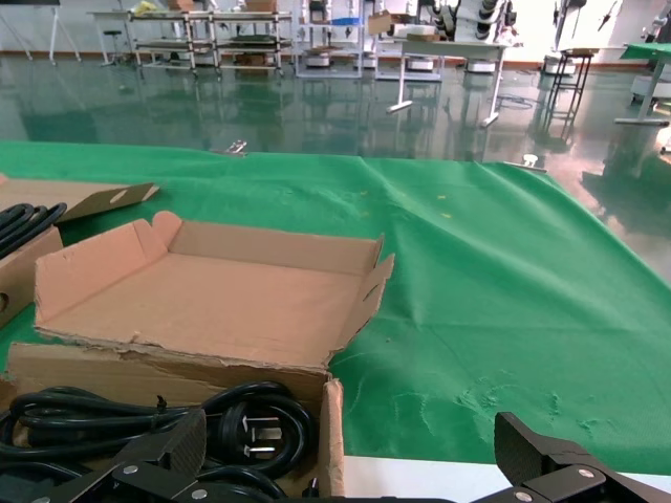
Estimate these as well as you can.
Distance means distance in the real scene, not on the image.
line length point (236, 217) to point (361, 66) - 4.38 meters
line length point (211, 146) to point (309, 72) - 2.24 meters
line length point (386, 37) to point (361, 55) - 1.28 meters
point (386, 37) z-depth - 3.14 meters
estimated depth of point (120, 73) - 4.87 meters
point (361, 66) camera depth - 4.42 meters
camera-nearest of point (236, 217) and point (361, 55) - Point (236, 217)
